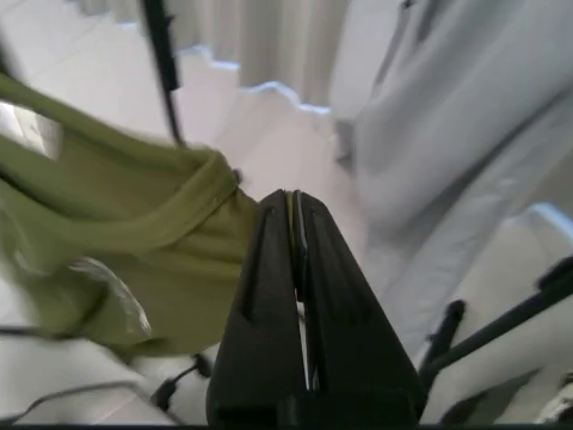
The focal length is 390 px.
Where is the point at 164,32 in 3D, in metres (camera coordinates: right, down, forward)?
(-0.218, -0.323, 0.664)

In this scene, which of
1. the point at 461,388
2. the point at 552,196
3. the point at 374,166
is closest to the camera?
the point at 374,166

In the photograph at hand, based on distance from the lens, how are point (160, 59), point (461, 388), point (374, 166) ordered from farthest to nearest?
point (461, 388), point (160, 59), point (374, 166)

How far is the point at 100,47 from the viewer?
1.558 meters

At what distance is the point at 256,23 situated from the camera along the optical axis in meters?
1.246

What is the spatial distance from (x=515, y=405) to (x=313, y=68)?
1.069 metres

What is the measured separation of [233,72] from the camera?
1.493m

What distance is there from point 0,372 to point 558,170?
1.446 meters

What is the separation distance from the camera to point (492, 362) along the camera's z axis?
0.930 m

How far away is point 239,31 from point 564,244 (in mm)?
1178

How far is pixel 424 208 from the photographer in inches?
16.29

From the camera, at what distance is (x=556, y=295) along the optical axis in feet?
1.748

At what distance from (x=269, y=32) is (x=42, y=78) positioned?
0.912m

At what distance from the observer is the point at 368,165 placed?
465mm

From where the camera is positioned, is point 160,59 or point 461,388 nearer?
point 160,59

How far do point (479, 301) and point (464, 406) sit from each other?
304 millimetres

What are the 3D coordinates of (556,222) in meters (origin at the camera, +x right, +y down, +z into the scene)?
(0.767, 0.022, 1.147)

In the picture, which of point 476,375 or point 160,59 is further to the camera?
point 476,375

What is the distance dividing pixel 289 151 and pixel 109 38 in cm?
100.1

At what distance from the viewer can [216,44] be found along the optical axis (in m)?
1.466

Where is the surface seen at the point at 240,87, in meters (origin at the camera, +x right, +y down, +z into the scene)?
(-0.177, -0.479, 1.443)

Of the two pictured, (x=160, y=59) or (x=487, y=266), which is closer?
(x=160, y=59)

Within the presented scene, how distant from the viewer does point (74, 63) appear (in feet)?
4.876
